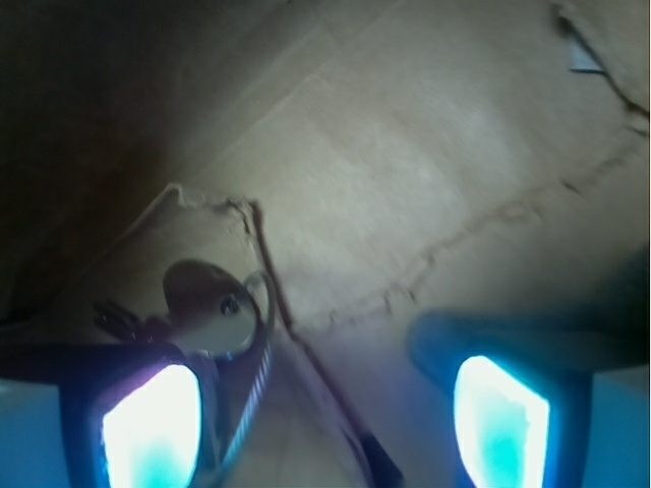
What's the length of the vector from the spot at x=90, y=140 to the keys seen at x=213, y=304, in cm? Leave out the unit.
6.2

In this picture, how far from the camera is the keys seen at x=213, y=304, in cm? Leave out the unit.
9.8

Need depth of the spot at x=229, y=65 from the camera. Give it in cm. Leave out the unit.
9.8

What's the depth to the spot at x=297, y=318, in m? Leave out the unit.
0.091

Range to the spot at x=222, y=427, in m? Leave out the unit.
0.095

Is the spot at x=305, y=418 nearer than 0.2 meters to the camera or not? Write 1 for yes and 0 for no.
1

